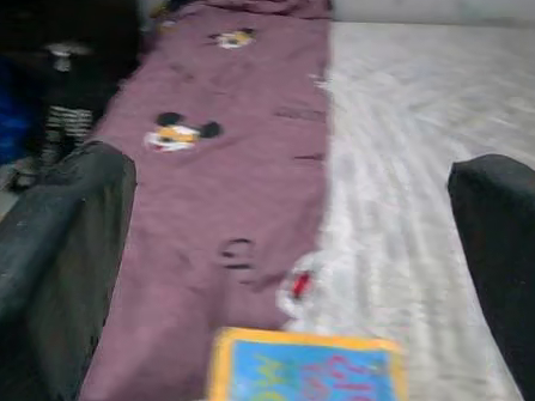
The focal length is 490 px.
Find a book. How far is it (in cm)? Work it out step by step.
Pixel: (303, 394)
Opposite edges: (208, 384), (406, 384)
Span in the image = 406 − 208 = 198 px
True span ≈ 18.8 cm
Distance = focal length × true span / span in the image = 490 × 18.8 / 198 = 46.5 cm
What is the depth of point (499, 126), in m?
0.912
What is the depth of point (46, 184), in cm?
7.5
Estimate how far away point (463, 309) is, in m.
0.552
